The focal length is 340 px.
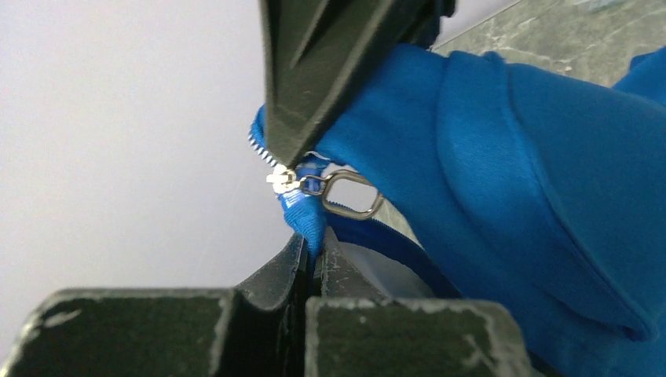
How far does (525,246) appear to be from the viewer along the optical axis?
0.111 m

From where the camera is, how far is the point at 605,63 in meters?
0.442

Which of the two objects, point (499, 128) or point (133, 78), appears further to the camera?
point (133, 78)

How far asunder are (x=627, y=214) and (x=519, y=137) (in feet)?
0.160

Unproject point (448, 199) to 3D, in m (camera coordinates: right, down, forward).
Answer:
(0.039, 0.003, 0.114)

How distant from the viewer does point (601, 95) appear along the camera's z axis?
12.3 cm

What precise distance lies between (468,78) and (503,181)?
1.58 inches

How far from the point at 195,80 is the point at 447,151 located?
2.027 feet

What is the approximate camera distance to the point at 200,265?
2.013 ft

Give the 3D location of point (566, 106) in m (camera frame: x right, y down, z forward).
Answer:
(0.082, -0.030, 0.118)

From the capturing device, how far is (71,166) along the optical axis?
0.538 meters

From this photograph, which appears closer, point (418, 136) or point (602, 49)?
point (418, 136)

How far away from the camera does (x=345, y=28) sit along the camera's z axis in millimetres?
114

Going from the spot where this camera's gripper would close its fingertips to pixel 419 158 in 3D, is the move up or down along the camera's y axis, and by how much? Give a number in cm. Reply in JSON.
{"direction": "up", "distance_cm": 2.8}

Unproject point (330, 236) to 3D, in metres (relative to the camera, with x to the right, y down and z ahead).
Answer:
(-0.001, 0.016, 0.123)

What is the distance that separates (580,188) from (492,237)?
32 mm

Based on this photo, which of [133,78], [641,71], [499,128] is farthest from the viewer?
[133,78]

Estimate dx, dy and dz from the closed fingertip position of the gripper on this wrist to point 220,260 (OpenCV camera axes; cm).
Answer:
(-20.2, 11.2, 48.0)

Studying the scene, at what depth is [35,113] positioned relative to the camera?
1.702ft

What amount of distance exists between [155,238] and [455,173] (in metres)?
0.592

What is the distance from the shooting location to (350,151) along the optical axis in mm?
114

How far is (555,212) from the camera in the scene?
10.4 centimetres

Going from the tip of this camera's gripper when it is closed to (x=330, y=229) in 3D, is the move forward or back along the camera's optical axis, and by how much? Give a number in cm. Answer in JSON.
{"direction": "back", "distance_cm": 1.9}

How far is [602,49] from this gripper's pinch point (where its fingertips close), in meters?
0.524

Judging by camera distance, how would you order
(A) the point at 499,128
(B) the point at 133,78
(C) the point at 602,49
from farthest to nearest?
(B) the point at 133,78 → (C) the point at 602,49 → (A) the point at 499,128

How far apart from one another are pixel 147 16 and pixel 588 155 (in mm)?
689
